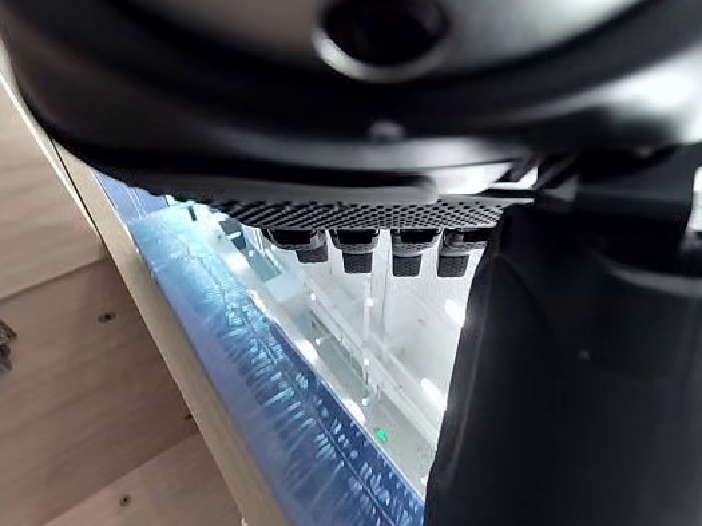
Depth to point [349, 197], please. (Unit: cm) 6.5 cm
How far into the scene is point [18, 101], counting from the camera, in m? 0.260 m
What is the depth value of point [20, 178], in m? 0.272 m
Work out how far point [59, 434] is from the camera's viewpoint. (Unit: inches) 13.9 in
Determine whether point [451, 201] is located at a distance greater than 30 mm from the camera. yep
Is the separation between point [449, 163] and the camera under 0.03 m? nope
